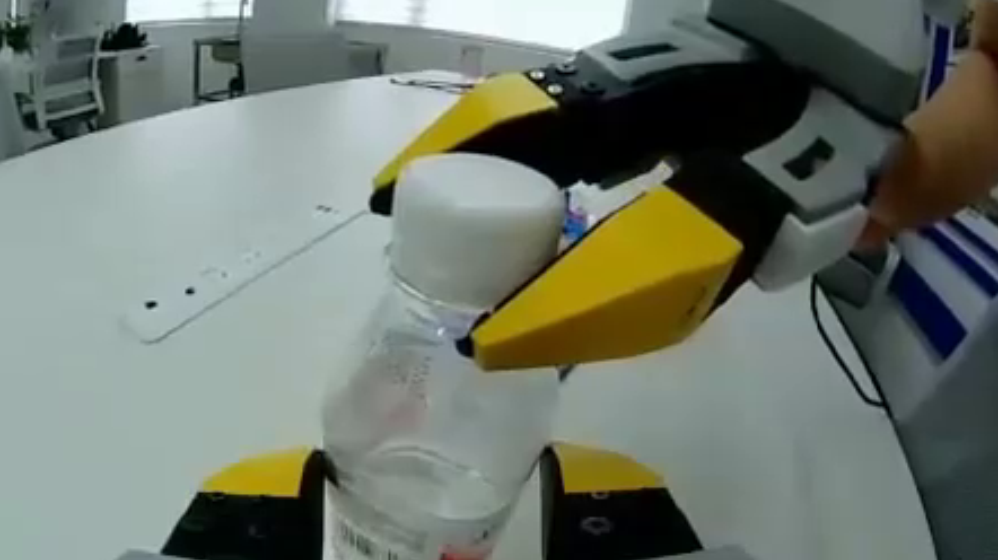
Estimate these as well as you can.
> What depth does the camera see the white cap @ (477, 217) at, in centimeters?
From the lens, the white cap @ (477, 217) is about 7.9 centimeters away.
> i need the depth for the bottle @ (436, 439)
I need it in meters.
Relative to the camera, the bottle @ (436, 439) sits at a depth of 0.092 meters.
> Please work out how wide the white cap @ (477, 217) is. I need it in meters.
The physical width of the white cap @ (477, 217) comes out to 0.030 meters.
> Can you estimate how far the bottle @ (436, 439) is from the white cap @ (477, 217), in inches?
The vector from the white cap @ (477, 217) to the bottle @ (436, 439) has a length of 1.8 inches.
